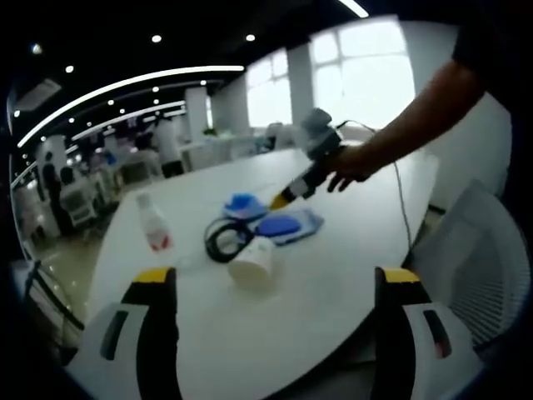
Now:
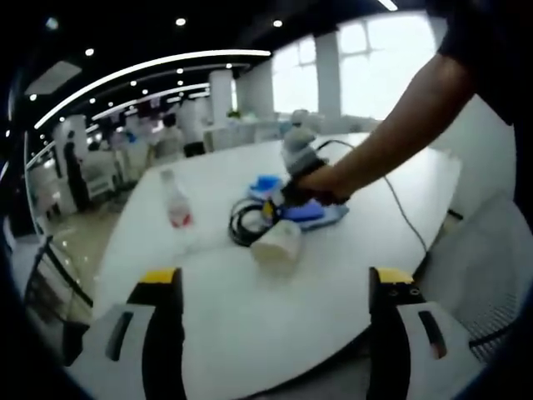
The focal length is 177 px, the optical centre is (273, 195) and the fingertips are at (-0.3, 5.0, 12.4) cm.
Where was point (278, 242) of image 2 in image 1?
[254, 259]
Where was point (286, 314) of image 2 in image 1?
[269, 328]
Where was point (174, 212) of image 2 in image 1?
[152, 235]
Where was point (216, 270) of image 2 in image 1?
[197, 290]
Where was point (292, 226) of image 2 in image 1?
[266, 242]
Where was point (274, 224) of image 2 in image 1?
[249, 242]
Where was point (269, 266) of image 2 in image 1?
[247, 283]
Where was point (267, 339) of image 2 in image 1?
[253, 353]
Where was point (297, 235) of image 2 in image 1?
[271, 251]
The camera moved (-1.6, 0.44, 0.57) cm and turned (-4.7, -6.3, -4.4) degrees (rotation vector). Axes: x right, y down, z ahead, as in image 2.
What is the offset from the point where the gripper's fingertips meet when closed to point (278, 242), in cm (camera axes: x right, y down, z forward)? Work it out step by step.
Match in image 1: (254, 259)
Lens distortion: small
Without the rotation = (254, 259) rotated by (4.7, 6.3, 4.4) degrees = (270, 242)
Disparity in x = 270 - 278 = -8 px, too small to triangulate
Estimated depth ≈ 26.6 cm
Right of the camera = (x - centre x) * depth / focal length = (278 - 273) * 26.6 / 177 = 0.8 cm
Down from the camera = (y - centre y) * depth / focal length = (242 - 195) * 26.6 / 177 = 7.1 cm
Offset = (right, down, depth) - fingertips = (0.8, 7.1, 26.6) - (-0.3, 5.0, 12.4) = (1.1, 2.1, 14.2) cm
Is that point where the fingertips would close? no
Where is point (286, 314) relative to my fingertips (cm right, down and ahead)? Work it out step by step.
Match in image 1: (269, 328)
Lens distortion: too large to triangulate
Estimated depth ≈ 21.1 cm
Right of the camera ≈ 2.0 cm
Down from the camera ≈ 17.0 cm
Offset = (right, down, depth) - fingertips = (2.0, 17.0, 21.1) - (-0.3, 5.0, 12.4) = (2.3, 12.0, 8.7) cm
Is that point where the fingertips would close? no
